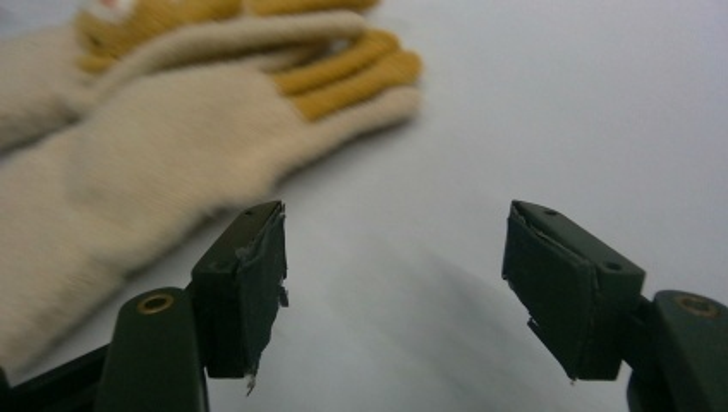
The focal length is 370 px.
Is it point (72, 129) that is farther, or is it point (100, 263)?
point (72, 129)

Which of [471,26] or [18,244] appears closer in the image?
[18,244]

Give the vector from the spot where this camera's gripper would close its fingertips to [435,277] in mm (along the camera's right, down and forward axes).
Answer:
(16, 18, 15)

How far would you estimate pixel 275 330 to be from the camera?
11.9 centimetres

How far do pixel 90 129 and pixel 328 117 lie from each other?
8.4 cm

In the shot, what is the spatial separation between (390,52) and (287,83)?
5.2 centimetres

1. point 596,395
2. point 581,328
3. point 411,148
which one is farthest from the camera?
point 411,148

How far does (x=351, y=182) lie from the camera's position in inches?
5.82

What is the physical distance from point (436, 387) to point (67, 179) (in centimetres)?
13.9

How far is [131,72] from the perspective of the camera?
0.143 meters

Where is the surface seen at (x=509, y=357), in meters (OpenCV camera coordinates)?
(0.045, 0.047, 0.114)

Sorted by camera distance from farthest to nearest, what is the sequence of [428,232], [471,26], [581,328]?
[471,26], [428,232], [581,328]

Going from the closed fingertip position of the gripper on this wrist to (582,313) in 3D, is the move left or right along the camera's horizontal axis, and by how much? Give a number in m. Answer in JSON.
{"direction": "right", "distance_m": 0.030}

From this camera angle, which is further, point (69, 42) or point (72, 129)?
point (69, 42)

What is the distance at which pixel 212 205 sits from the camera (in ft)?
0.411

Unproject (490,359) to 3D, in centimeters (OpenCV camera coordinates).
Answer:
(3.9, 4.7, 11.4)

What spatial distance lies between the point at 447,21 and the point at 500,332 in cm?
16.7

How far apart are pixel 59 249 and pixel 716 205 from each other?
23.0cm

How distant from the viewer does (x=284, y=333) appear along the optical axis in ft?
0.389

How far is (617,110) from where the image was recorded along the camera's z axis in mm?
165

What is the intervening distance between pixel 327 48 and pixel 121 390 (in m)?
0.155

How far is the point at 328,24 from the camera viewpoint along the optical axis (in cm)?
16.0

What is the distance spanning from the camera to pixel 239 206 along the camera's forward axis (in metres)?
0.130

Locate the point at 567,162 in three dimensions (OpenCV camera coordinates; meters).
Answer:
(0.082, -0.018, 0.150)

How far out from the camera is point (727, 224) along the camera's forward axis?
0.136 meters

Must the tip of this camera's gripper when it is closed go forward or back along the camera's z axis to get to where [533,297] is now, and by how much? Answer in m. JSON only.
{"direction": "back", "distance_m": 0.030}

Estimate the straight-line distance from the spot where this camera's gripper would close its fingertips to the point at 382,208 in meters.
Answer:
0.029
